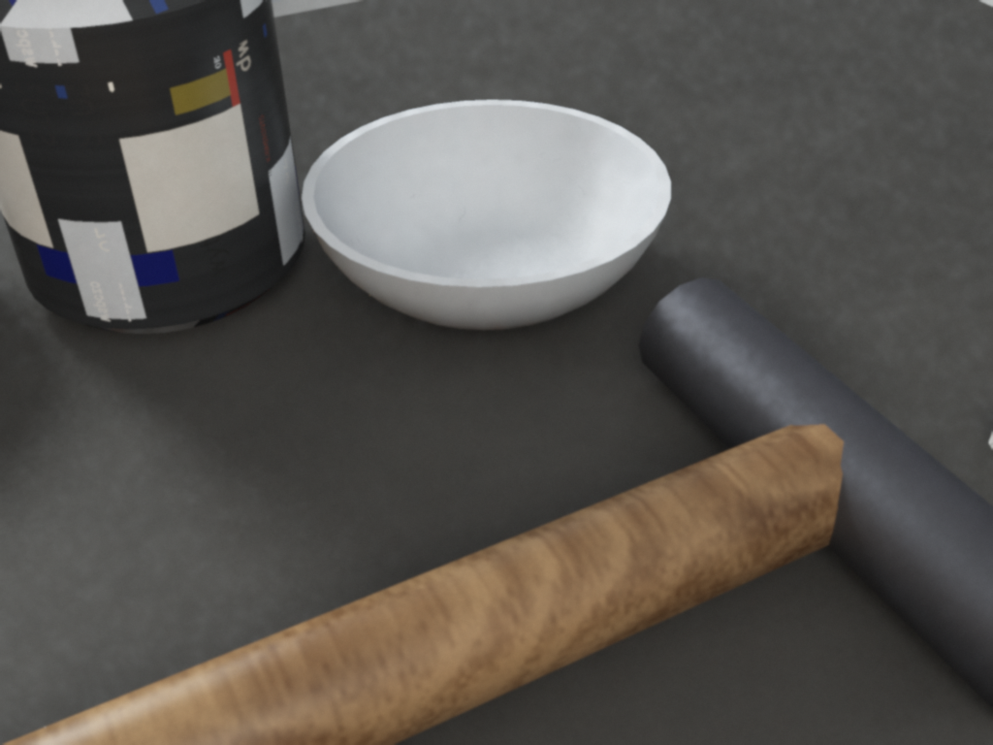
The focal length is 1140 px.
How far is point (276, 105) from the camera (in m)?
0.281
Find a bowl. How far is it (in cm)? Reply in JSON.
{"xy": [487, 210], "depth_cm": 32.7}
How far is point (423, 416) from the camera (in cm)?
26.6
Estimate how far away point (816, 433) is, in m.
0.222
